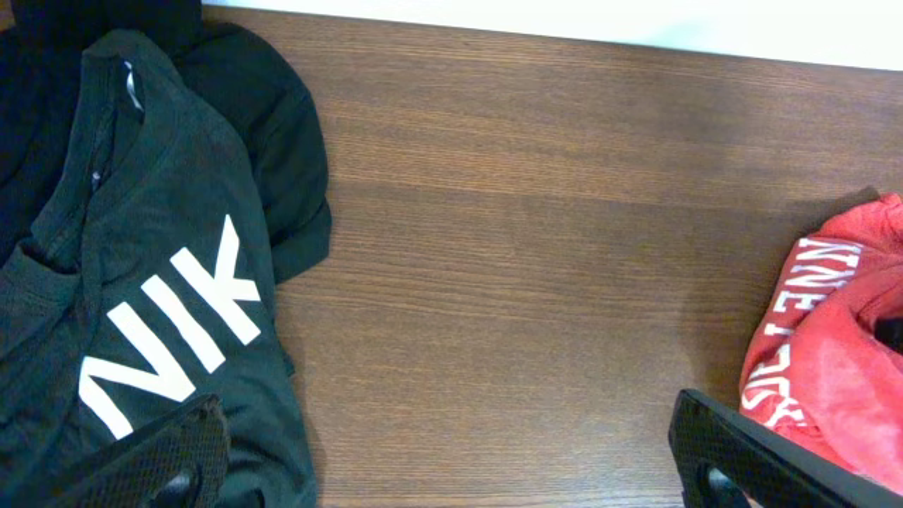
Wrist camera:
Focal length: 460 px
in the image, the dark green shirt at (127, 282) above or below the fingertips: Above.
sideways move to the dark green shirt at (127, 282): 23.8 centimeters to the left.
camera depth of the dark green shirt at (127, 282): 33.4 centimeters.
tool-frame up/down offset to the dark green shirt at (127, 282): 9.3 centimeters down.
